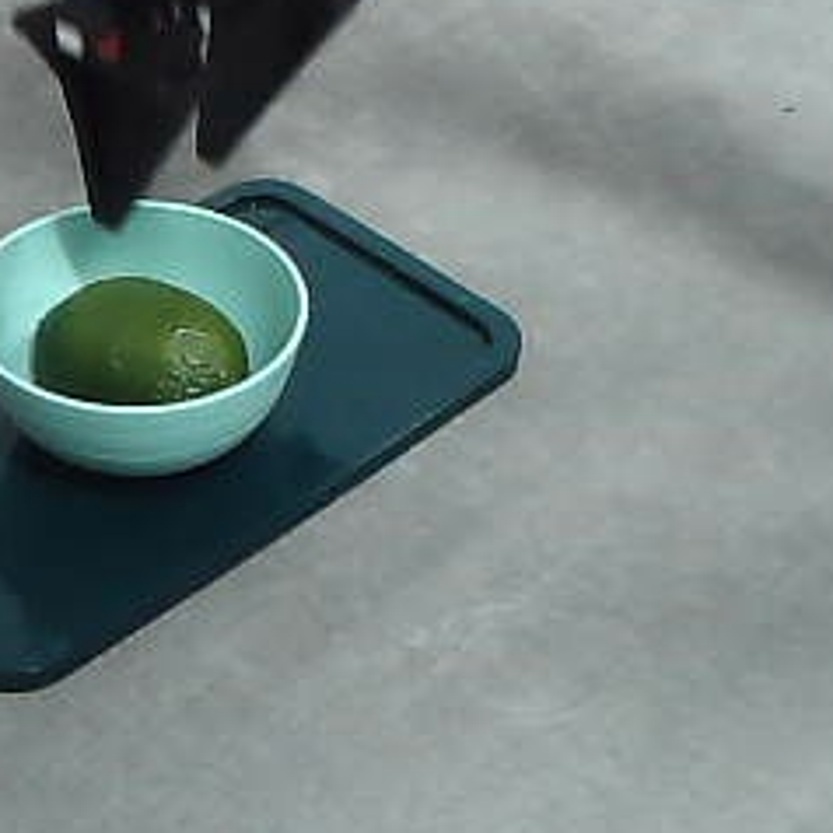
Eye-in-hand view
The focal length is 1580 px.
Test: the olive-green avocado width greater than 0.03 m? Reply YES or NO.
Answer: YES
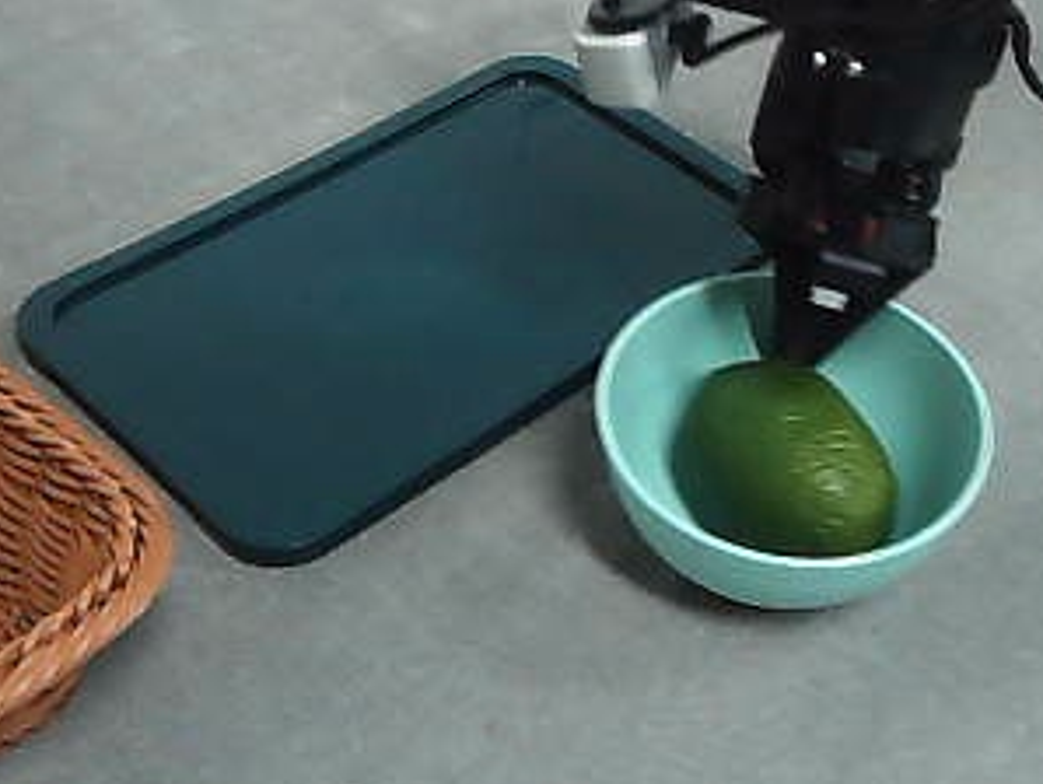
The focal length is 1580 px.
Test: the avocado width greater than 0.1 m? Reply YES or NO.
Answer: NO
